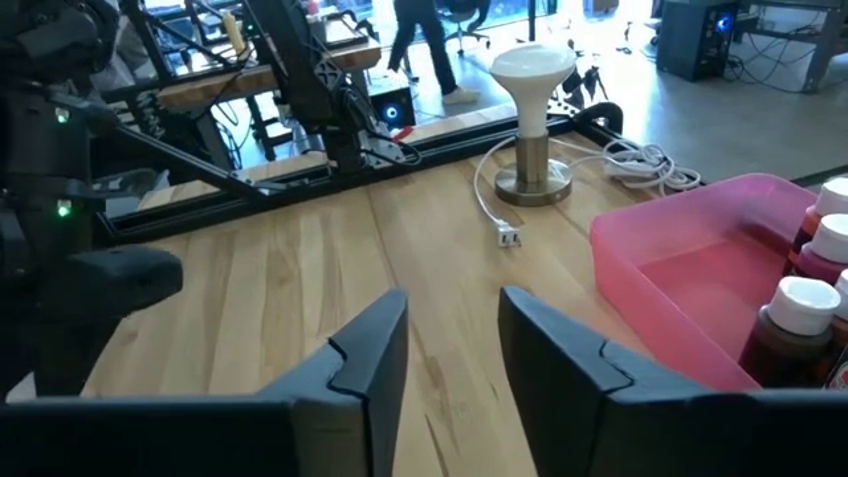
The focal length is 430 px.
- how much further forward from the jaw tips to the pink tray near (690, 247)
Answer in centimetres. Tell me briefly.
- Looks like 28.7cm.
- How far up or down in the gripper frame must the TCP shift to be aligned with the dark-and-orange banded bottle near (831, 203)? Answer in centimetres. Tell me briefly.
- The gripper should go 3.3cm down.
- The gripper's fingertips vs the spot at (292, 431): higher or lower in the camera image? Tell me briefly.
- The gripper's fingertips are higher in the camera image.
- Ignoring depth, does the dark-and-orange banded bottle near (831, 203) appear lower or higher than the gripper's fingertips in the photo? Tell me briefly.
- The dark-and-orange banded bottle near (831, 203) is higher in the photo.
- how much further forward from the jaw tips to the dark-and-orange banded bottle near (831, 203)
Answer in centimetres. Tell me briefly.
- Looks like 20.3cm.
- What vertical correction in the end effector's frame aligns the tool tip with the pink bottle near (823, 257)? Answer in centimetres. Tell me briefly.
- Go 5.9cm down.
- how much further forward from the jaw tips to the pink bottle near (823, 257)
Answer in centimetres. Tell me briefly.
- Looks like 16.6cm.
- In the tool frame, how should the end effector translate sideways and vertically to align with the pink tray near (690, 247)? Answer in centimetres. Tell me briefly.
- Move the gripper 24.9cm right and 10.1cm down.
